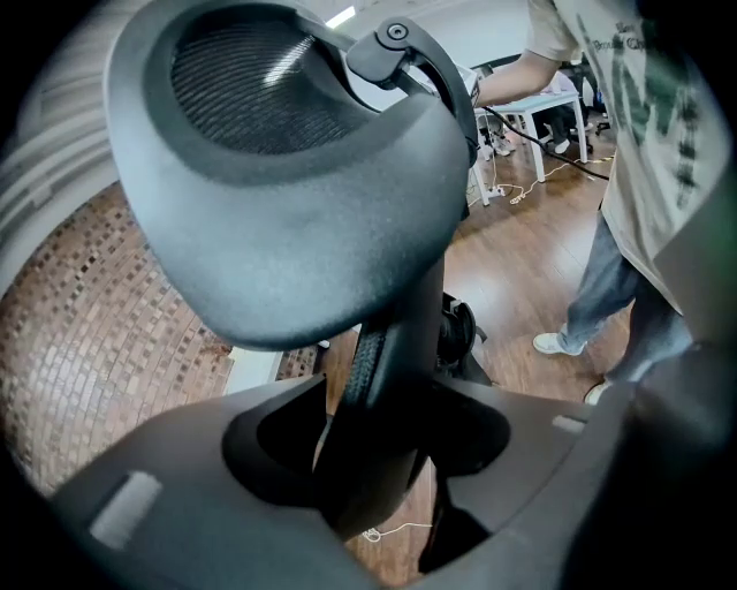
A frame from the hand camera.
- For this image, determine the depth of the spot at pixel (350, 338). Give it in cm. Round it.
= 159
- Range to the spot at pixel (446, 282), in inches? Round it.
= 49
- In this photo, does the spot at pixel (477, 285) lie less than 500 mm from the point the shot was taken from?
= No
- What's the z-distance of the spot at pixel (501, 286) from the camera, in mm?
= 959
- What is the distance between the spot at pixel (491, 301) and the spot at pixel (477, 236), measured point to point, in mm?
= 643
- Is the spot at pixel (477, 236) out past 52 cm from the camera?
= Yes
